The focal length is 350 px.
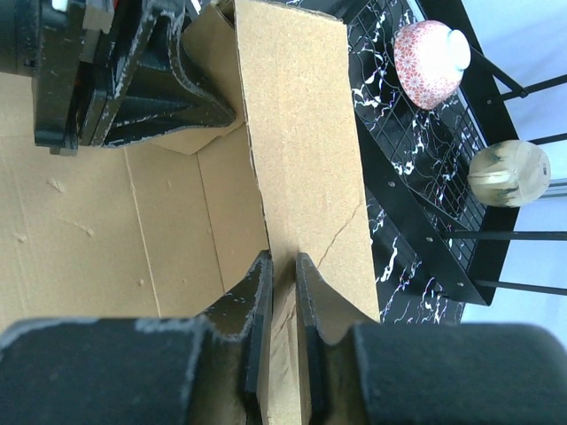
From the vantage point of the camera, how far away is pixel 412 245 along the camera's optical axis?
448 mm

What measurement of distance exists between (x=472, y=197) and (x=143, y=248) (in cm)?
54.8

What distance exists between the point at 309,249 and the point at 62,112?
10.7 cm

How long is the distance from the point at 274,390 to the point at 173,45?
136 millimetres

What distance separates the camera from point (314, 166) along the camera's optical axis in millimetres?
142

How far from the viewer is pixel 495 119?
1.813 ft

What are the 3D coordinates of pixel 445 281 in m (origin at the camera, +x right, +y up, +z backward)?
(0.217, -0.089, -0.474)

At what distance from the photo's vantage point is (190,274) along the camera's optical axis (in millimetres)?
276

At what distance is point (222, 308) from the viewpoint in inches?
3.43

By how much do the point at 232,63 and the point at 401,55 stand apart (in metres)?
0.362

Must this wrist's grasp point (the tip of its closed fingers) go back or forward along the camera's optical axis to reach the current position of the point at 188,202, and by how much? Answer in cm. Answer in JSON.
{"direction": "forward", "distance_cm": 12.6}

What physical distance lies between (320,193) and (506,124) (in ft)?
1.791

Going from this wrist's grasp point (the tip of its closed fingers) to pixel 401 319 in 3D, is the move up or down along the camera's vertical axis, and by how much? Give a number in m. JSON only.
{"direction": "down", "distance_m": 0.119}

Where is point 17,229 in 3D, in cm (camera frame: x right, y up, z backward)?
(-17.2, -0.9, -21.8)

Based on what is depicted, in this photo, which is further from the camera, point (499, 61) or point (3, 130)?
point (499, 61)

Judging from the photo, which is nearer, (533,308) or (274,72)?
(274,72)

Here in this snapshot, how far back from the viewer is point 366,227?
16.0 centimetres

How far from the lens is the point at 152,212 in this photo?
0.264m

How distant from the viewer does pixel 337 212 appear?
150 millimetres

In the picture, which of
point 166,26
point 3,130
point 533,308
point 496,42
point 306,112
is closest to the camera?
point 166,26

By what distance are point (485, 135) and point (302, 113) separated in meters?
0.569

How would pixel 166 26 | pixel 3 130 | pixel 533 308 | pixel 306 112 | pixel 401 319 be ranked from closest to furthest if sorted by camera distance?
pixel 166 26 < pixel 306 112 < pixel 3 130 < pixel 401 319 < pixel 533 308

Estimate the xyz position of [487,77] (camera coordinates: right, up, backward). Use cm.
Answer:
(29.7, 20.6, -50.9)

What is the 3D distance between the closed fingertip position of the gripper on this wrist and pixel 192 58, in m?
0.100

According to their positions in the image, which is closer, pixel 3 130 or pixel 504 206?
pixel 3 130

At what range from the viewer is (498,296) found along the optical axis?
608 millimetres

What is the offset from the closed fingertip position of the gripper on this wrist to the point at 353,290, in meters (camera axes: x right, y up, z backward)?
(0.031, -0.014, -0.005)
